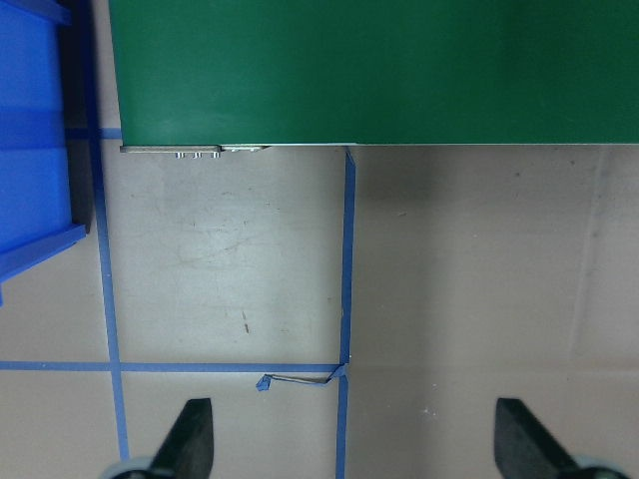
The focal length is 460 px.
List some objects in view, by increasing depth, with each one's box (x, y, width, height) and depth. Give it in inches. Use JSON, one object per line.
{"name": "green board", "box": [110, 0, 529, 146], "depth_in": 13.8}
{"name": "blue plastic bin", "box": [0, 0, 86, 284], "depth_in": 15.1}

